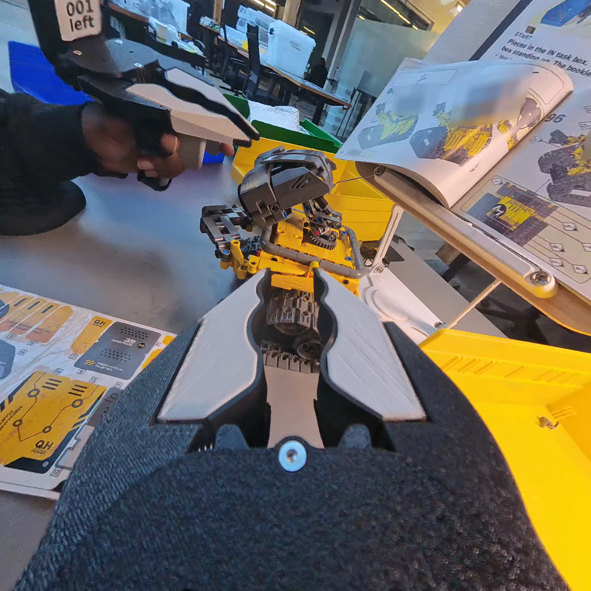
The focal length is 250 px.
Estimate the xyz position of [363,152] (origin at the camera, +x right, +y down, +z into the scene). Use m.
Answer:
(0.077, -0.161, 0.280)

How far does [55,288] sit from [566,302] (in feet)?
1.469

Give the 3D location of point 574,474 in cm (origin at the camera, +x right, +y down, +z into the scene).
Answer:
(30.9, 19.8, 27.5)

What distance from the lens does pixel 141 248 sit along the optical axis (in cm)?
30.8

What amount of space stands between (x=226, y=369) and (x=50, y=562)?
45 millimetres

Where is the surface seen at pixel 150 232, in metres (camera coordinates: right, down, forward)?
(-0.196, -0.085, 0.334)

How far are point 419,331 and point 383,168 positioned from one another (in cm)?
22.8

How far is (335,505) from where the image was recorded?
45mm

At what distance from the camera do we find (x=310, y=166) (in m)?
0.182

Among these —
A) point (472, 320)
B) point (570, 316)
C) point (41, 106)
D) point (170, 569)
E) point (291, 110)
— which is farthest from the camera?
point (291, 110)

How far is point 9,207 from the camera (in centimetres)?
26.2

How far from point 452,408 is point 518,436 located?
339 millimetres

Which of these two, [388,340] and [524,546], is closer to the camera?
[524,546]

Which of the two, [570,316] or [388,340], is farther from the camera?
[570,316]

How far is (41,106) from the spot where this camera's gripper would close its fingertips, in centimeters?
32.7

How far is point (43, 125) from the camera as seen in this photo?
0.249m

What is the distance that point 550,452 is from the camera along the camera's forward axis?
28.6 centimetres

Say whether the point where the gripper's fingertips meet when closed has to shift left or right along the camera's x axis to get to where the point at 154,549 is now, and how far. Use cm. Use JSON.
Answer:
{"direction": "left", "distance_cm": 2.3}

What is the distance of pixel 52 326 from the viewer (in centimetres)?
21.0

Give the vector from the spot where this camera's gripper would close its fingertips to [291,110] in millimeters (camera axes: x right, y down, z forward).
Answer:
(-10, -505, 543)

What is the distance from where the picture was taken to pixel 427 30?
153.31 inches

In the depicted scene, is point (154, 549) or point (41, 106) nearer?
point (154, 549)

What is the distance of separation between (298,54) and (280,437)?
460.9 cm

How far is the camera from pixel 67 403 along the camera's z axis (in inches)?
6.94

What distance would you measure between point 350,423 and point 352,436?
12 mm

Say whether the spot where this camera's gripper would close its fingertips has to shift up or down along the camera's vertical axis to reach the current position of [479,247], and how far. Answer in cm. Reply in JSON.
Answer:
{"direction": "up", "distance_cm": 2.9}

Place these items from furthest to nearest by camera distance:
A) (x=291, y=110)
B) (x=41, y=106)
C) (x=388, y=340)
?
(x=291, y=110), (x=41, y=106), (x=388, y=340)
